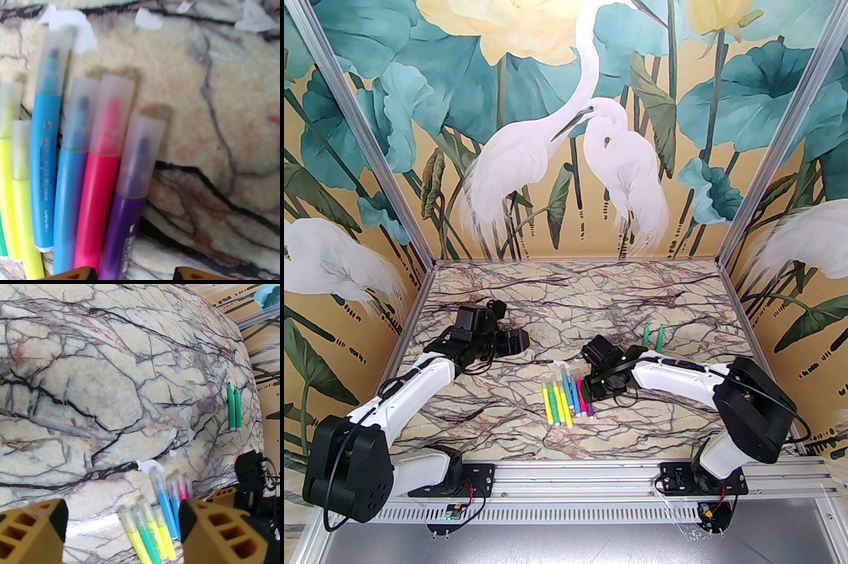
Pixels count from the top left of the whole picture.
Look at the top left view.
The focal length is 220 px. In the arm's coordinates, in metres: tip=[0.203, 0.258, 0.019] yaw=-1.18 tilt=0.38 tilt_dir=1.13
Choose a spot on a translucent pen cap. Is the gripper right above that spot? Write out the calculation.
Translucent pen cap: at (113, 113)
Where the gripper would land: (150, 237)
Offset right in the picture ≈ -0.018 m
Offset up in the picture ≈ 0.065 m
Picture right, in the arm's axes = (cos(yaw), sin(yaw)) = (cos(-1.18), sin(-1.18)) = (0.381, -0.925)
Picture up, in the arm's axes = (-sin(yaw), cos(yaw)) = (0.925, 0.381)
Move = offset right · picture right + offset up · picture up = -0.018 · (0.381, -0.925) + 0.065 · (0.925, 0.381) = (0.053, 0.041) m
New position = tip + move = (0.203, 0.258) + (0.053, 0.041) = (0.256, 0.299) m
Distance to move = √(0.053² + 0.041²) = 0.067 m
Lined up (within 0.02 m)? 0.067 ≥ 0.02, so no
